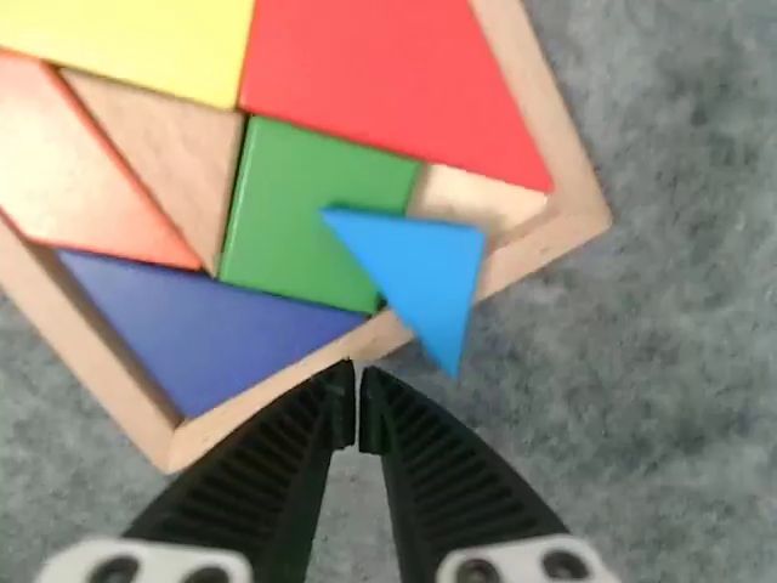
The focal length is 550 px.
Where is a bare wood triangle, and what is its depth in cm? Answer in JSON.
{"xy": [170, 152], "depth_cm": 11.5}
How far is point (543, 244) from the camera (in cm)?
12.9
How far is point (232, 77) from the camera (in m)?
0.11
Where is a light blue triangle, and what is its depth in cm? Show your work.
Pixel: (419, 273)
Endpoints: (384, 296), (471, 226)
Span in the image = √((471 − 384)² + (296 − 226)²) = 112 px
Actual span ≈ 2.4 cm
Distance from the camera = focal length × actual span / span in the image = 550 × 2.4 / 112 = 11.8 cm
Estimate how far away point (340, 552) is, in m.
0.16
